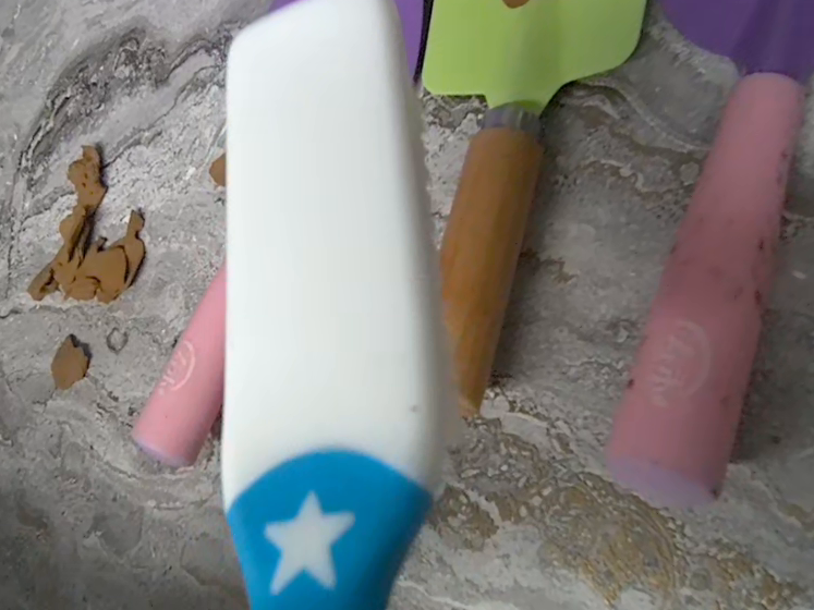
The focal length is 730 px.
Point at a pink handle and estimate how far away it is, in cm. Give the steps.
Position in the image: (682, 404)
Endpoints: (655, 504), (767, 73)
Size in the image = sqrt((767 - 655)**2 + (504 - 73)**2) = 445 px
Actual size ~ 10.6 cm
Depth = focal length * actual size / size in the image = 730 * 10.6 / 445 = 17.4 cm
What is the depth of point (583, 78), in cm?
23.0
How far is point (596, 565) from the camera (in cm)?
20.1
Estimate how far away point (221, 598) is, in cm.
27.4
